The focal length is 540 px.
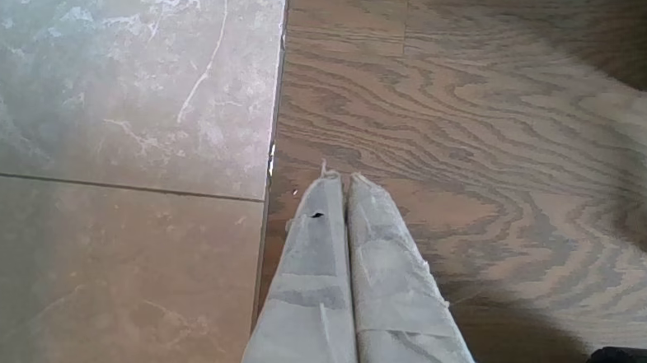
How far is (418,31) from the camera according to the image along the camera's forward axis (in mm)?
601

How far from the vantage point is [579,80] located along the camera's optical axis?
606 mm

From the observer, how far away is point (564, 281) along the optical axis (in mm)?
597

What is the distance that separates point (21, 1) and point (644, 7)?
0.69 m

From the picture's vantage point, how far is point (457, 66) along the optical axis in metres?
0.60

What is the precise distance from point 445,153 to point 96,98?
392 mm

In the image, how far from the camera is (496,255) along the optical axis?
595 millimetres

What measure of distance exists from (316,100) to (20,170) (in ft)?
1.11

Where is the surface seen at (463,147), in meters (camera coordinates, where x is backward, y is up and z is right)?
(-0.598, 0.036, 0.156)

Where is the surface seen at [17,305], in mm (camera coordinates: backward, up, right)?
(-563, -139, -342)

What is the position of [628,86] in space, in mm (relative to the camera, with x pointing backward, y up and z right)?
(-608, 104, 337)

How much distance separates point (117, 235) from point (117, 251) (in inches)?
0.72

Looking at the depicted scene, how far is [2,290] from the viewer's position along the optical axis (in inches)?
22.17

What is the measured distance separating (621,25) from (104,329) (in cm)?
66.5

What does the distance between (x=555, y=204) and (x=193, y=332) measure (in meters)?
0.43

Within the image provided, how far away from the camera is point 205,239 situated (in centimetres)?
57.7

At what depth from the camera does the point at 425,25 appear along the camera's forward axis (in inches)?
23.70

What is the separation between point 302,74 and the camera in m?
0.59
